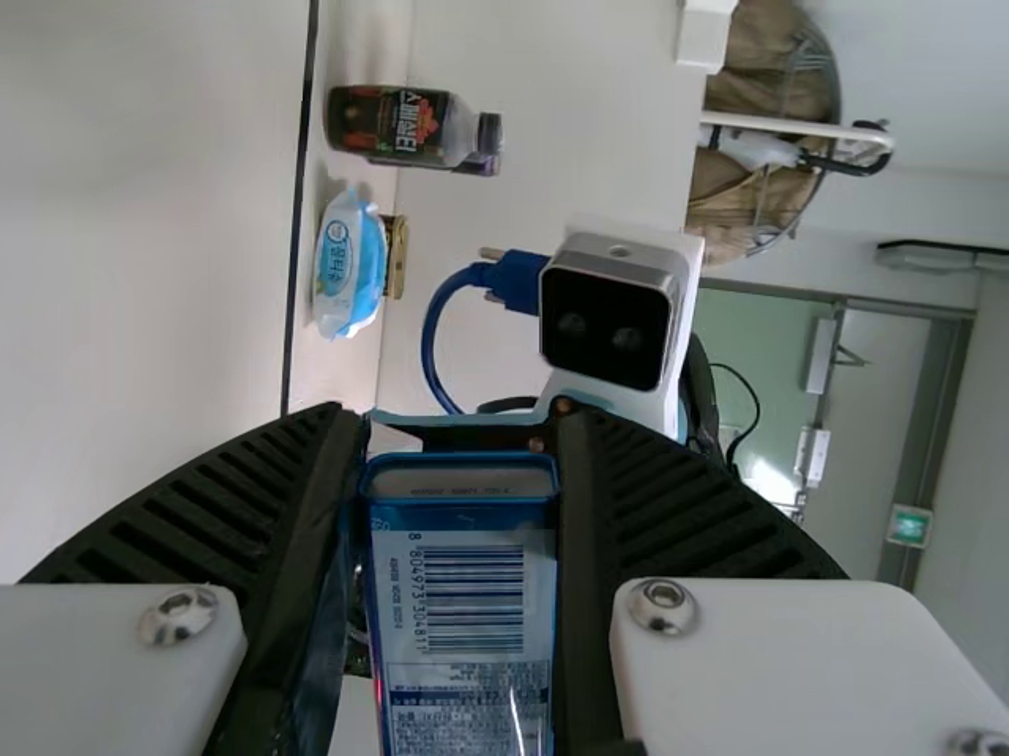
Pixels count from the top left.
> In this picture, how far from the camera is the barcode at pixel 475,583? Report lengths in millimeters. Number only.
110
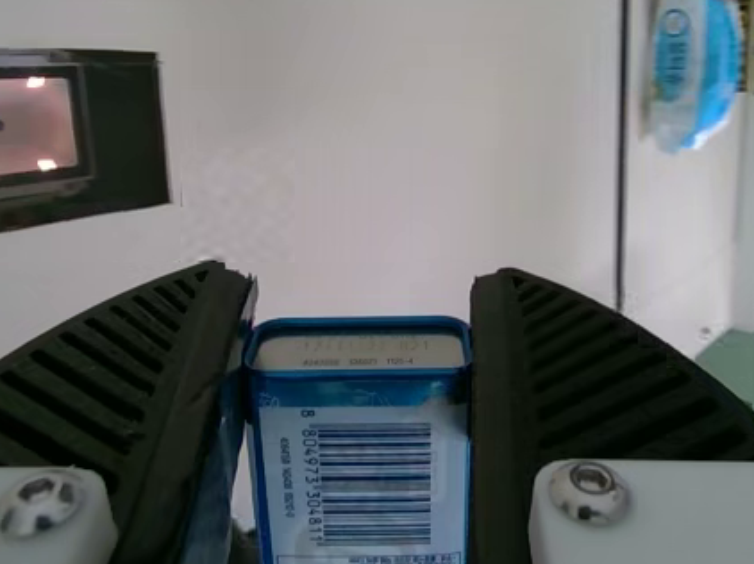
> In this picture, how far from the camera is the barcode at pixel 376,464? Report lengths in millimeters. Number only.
111
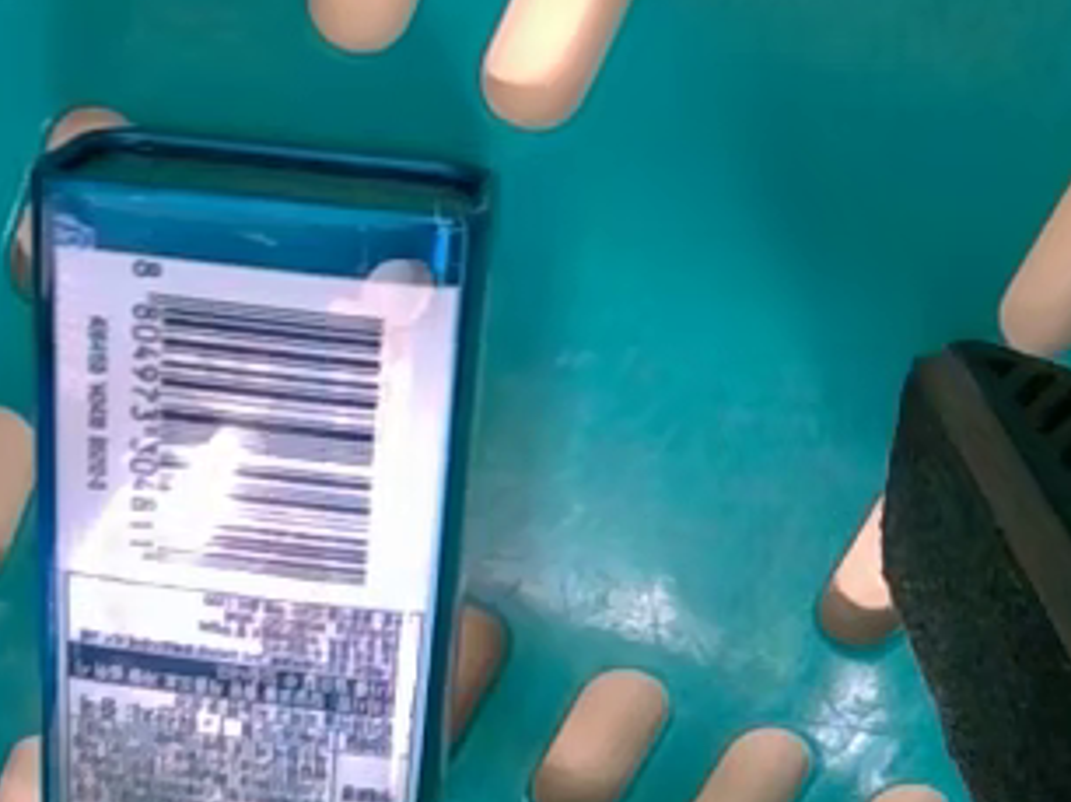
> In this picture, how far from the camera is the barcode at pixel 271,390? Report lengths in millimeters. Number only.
116
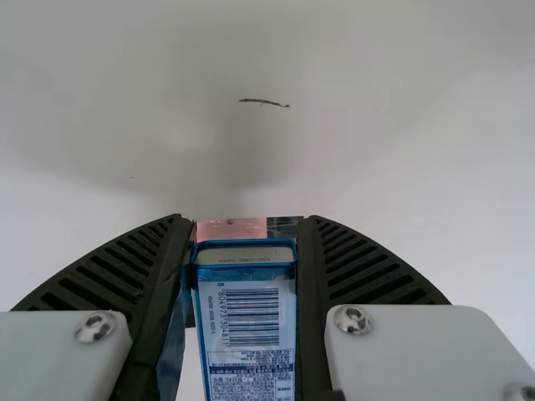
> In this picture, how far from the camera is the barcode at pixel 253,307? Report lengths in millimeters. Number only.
113
